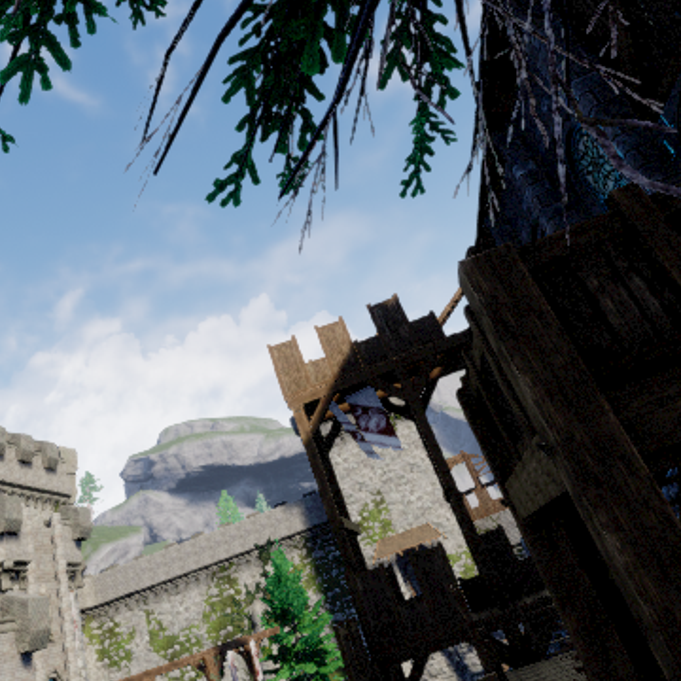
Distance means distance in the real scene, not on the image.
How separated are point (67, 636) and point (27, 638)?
1129cm

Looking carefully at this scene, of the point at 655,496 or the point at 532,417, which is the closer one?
the point at 655,496

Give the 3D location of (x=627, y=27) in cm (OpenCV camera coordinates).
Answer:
(311, -348, 669)

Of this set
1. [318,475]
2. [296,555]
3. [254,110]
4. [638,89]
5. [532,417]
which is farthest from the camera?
[296,555]

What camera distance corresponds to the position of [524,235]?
13112 millimetres

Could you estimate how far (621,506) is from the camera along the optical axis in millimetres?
3269

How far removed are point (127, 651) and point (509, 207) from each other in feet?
186

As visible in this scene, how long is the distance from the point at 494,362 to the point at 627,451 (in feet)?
4.62

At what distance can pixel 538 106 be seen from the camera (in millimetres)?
9787

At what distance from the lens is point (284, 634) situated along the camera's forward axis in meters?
34.5

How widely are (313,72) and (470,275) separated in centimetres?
161

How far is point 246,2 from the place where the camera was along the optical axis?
1803 mm

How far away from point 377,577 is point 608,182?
14306 millimetres

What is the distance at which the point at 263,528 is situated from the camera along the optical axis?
5663 centimetres

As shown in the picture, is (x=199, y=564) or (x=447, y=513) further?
(x=199, y=564)

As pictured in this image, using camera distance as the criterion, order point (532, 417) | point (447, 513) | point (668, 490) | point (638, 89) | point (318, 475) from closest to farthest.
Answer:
point (532, 417)
point (638, 89)
point (668, 490)
point (318, 475)
point (447, 513)

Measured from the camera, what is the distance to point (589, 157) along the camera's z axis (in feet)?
30.0

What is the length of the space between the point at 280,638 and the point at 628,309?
34.9 meters

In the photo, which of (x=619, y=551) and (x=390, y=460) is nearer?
(x=619, y=551)

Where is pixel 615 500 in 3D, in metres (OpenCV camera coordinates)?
(1.33, 0.76, 3.28)

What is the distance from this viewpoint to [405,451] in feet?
179

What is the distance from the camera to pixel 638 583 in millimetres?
3158

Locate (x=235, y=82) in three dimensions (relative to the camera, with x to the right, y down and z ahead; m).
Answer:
(-0.56, -1.36, 2.99)
